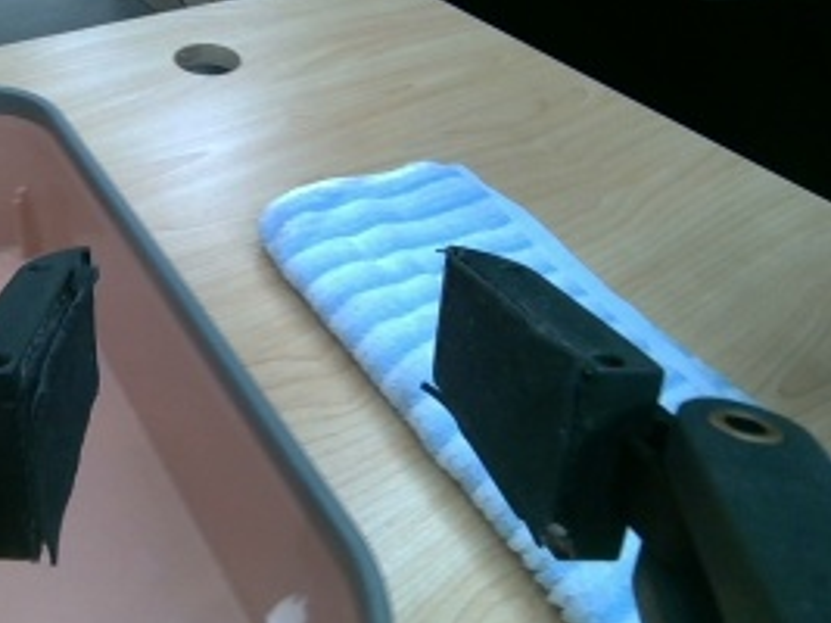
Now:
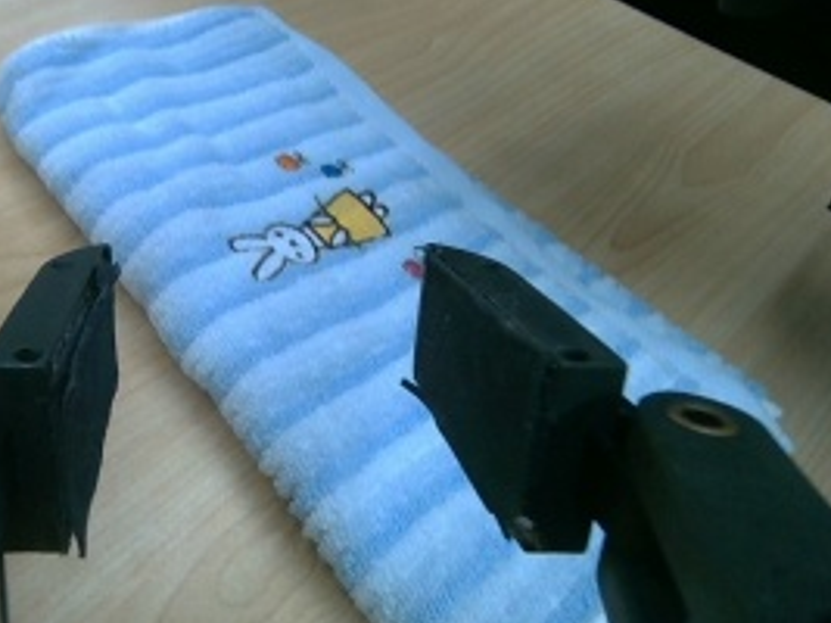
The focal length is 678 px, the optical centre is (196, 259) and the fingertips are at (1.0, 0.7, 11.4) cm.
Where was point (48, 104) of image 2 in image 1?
[309, 240]
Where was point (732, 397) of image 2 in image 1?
out of view
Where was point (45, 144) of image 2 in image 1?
[312, 273]
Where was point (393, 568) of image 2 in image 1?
out of view
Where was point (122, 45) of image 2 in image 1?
[360, 194]
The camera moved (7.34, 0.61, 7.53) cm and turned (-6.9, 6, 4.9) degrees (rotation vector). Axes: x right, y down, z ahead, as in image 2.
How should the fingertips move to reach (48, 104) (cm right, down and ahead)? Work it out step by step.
In image 1: (309, 240)
Lens distortion: small
Corrected for the turn = (309, 240) rotated by (6.9, -6, -4.9) degrees = (232, 152)
Shift in x = 232 - 48 = 184 px
Pixels from centre = 232 - 196 = 36 px
Depth = (focal length * move right - pixels from centre * move ahead) / shift = (678 * 7.34 - 36 * 7.53) / 184 = (4976.52 - 271.08) / 184 = 4705.44 / 184 = 25.6 cm
Right of the camera = (x - centre x) * depth / focal length = (48 - 196) * 25.6 / 678 = -5.6 cm
Down from the camera = (y - centre y) * depth / focal length = (104 - 259) * 25.6 / 678 = -5.9 cm
Offset = (right, down, depth) - fingertips = (-5.6, -5.9, 25.6) - (1.0, 0.7, 11.4) = (-6.6, -6.6, 14.2) cm
Between the fingers? no
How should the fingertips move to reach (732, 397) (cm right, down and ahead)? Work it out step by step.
In image 1: out of view, so can't triangulate
Estimated depth ≈ 19.4 cm
Right of the camera ≈ 15.5 cm
Down from the camera ≈ 4.0 cm
Offset = (right, down, depth) - fingertips = (15.5, 4.0, 19.4) - (1.0, 0.7, 11.4) = (14.5, 3.3, 8.0) cm
Between the fingers? no
